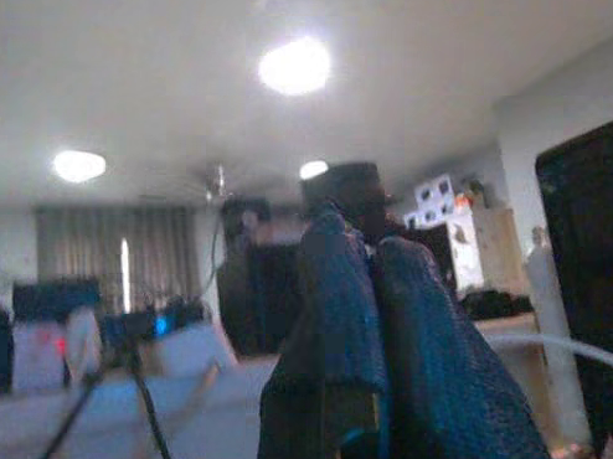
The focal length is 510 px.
Range to the point at (571, 437) in inches? Return JSON. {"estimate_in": 24.1}
What is the distance between the camera and the point at (73, 386) in inches? Return JSON. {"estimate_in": 17.6}
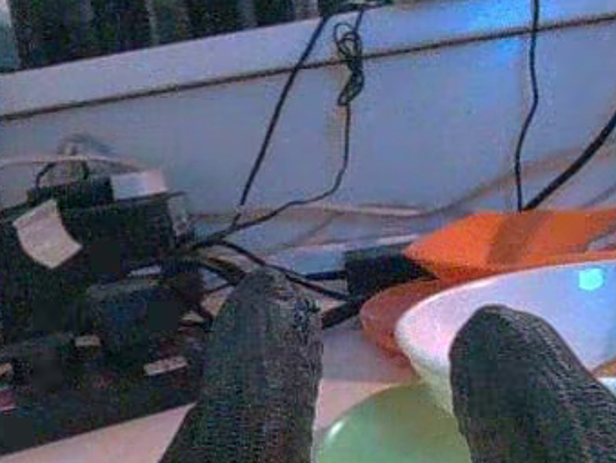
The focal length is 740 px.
Range to the point at (349, 414) in inches? Return JSON. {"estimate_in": 12.4}
What is the distance between the camera and the point at (129, 66) in inches? Return JSON. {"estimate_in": 26.9}
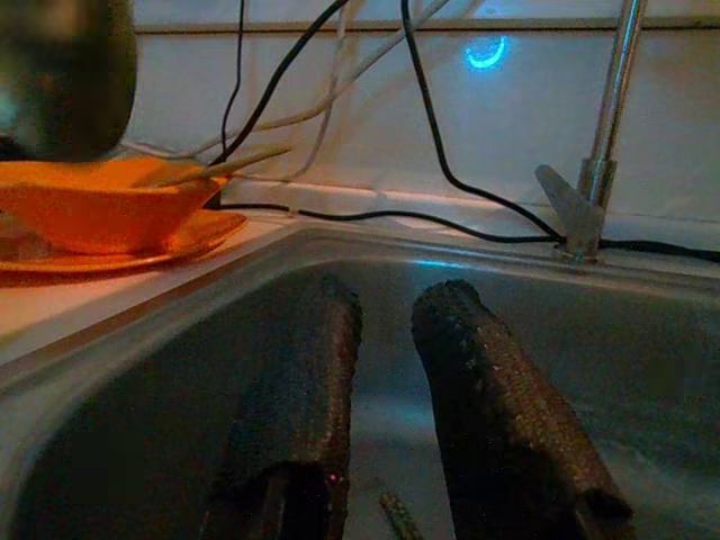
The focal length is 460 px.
Range to the point at (656, 145) in inches? Return JSON. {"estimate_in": 15.2}
What is the distance between the camera and the point at (411, 230) in inches? Return JSON. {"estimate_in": 17.9}
